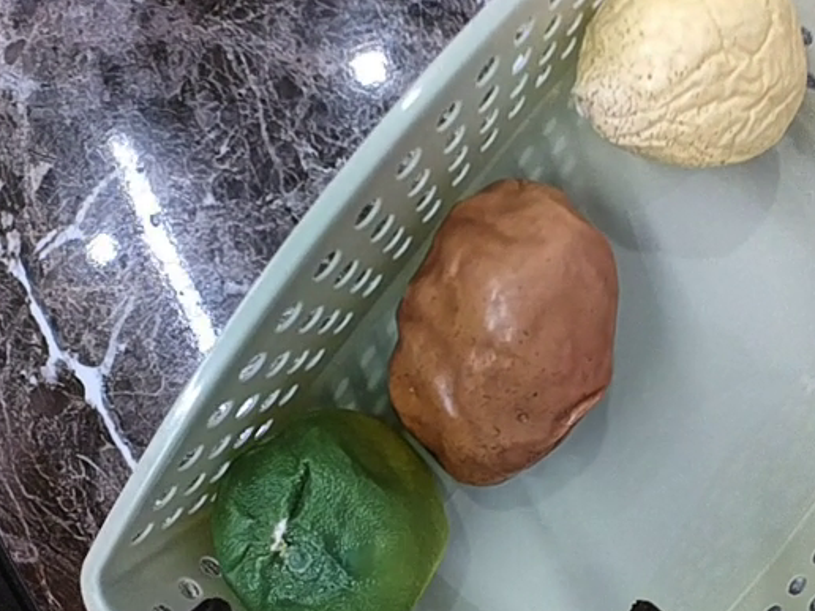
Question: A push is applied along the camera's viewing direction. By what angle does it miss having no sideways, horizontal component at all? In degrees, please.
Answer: 7 deg.

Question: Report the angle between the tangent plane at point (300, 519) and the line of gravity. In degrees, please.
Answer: 88 deg.

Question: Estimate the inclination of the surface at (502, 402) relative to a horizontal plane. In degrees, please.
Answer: 21 deg.

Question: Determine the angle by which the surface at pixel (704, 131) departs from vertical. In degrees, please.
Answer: 39 deg.

